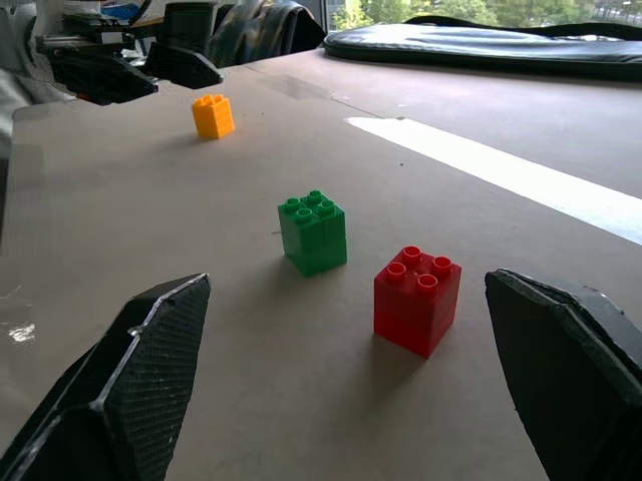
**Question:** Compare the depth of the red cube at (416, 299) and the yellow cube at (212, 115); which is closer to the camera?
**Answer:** the red cube

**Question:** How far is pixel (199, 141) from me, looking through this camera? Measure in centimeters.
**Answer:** 44.3 cm

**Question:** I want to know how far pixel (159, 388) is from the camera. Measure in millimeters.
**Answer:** 72 mm

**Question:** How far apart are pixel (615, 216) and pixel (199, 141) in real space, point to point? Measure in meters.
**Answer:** 0.387 m

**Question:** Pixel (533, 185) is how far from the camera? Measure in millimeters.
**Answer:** 303 mm

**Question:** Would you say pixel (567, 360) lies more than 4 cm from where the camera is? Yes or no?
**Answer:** yes

